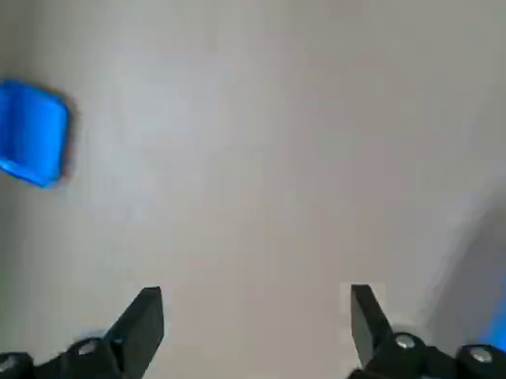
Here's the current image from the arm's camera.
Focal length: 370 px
The left/right gap between the gripper fingers and the blue storage box at (29, 117) measures 26.6 centimeters left.
On the wrist cam picture, the blue storage box at (29, 117) is away from where the fingers aim, vertically, by 7.4 centimeters up.
In the gripper's forward direction, the gap from the tips to the blue storage box at (29, 117) measures 25.4 centimeters.
